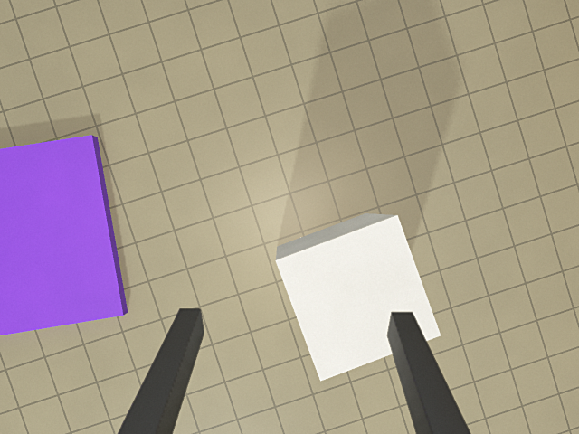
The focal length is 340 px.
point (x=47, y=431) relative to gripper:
Left 136 mm, down 108 mm, forward 24 mm.
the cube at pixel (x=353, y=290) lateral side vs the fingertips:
Right.
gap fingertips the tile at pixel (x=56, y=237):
144 mm.
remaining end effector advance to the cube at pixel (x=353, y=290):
24 mm.
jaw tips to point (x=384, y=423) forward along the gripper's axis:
33 mm.
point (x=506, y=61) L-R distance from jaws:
Right 115 mm.
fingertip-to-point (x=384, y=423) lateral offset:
Right 51 mm.
